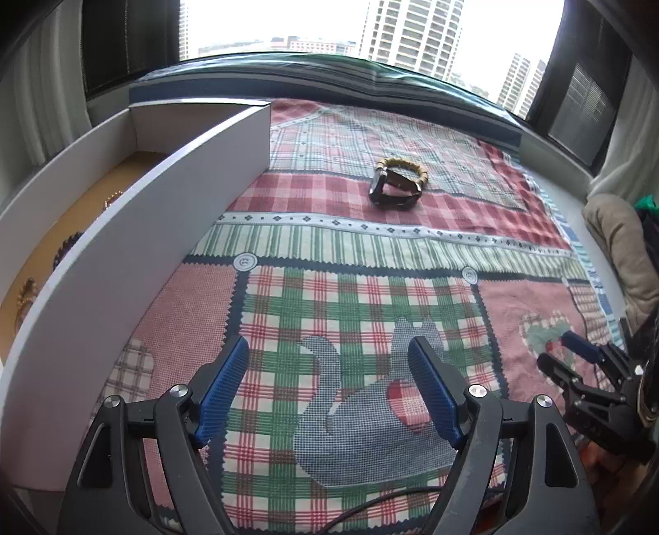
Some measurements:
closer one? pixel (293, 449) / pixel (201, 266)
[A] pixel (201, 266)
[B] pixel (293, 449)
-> B
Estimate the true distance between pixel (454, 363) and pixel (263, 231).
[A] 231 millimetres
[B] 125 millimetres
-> A
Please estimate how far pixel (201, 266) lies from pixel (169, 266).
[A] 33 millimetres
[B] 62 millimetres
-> A
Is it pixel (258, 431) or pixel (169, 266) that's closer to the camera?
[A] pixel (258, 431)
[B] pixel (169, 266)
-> A
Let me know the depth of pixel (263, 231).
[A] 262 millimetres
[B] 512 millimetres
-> A
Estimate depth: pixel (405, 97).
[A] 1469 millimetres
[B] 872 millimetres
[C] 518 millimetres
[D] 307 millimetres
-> C
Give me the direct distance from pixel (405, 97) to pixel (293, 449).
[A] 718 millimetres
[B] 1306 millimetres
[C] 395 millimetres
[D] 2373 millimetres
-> A
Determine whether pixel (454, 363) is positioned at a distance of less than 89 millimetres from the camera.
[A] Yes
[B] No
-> B
